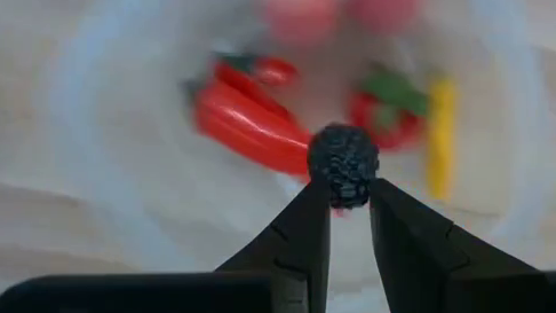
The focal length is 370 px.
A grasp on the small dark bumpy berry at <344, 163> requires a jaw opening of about 2 cm.
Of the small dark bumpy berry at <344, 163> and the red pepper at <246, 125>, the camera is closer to the small dark bumpy berry.
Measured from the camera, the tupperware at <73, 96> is 18 cm away.
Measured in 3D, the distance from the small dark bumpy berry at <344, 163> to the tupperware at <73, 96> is 15 cm.
